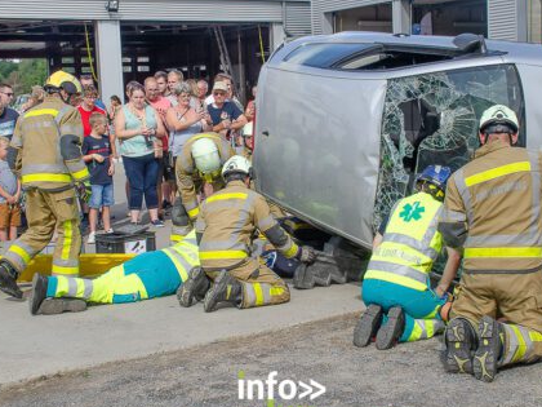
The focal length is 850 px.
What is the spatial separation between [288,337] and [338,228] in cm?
115

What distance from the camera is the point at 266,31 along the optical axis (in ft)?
74.6

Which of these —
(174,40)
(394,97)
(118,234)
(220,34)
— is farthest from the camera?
(174,40)

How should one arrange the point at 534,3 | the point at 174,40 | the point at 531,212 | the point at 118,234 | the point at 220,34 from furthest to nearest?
1. the point at 174,40
2. the point at 220,34
3. the point at 534,3
4. the point at 118,234
5. the point at 531,212

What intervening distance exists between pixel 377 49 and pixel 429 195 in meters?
1.65

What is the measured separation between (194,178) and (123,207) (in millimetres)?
5224

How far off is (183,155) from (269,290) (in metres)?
1.65

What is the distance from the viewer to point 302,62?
7429mm

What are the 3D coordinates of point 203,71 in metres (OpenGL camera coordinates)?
(-2.29, 4.46, -28.78)

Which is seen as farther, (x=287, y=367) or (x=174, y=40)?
(x=174, y=40)

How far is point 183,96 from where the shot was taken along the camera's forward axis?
10348 millimetres

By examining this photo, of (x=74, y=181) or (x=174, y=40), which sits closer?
(x=74, y=181)

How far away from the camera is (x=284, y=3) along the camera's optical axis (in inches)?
861

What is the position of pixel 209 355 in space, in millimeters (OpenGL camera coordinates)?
(-403, -1002, -5618)

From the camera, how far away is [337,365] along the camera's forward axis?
5.26 metres

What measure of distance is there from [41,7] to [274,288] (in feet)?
45.8

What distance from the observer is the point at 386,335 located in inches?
215

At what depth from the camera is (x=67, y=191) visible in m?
7.23

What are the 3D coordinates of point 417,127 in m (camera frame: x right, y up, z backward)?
(1.10, 0.57, -6.35)

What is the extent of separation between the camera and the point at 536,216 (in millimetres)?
5075

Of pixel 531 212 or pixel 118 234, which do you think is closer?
pixel 531 212

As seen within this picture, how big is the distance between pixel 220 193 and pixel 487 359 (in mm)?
2791

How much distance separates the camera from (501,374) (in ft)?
16.2
